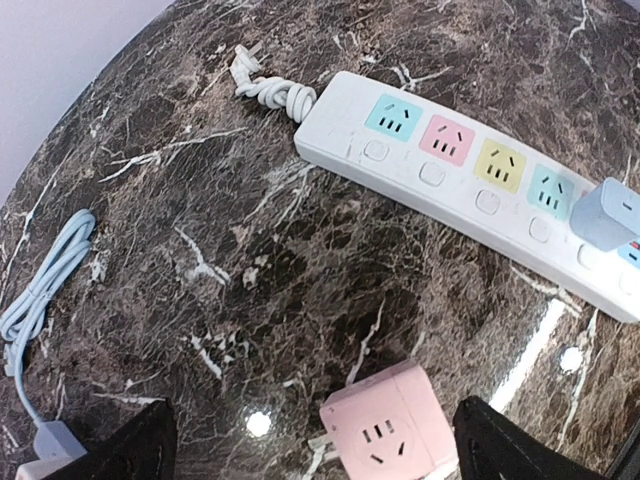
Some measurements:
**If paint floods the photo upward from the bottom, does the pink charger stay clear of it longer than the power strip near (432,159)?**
No.

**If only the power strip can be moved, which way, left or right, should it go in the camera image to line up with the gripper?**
Left.

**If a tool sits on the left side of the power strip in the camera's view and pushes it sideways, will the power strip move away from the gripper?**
Yes.

